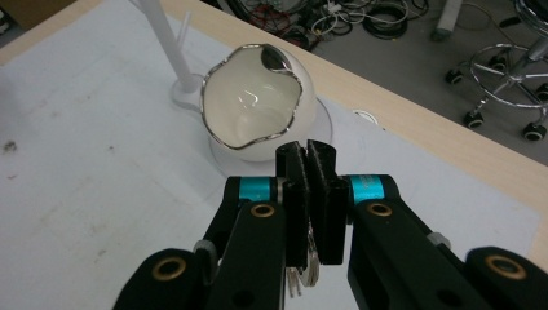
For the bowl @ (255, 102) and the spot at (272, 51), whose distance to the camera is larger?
bowl @ (255, 102)
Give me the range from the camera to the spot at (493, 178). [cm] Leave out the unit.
36.7
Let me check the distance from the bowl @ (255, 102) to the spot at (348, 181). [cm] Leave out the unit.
31.2
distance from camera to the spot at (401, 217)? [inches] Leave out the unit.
2.6
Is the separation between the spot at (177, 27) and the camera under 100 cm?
Yes.
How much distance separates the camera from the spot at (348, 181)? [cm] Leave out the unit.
8.6
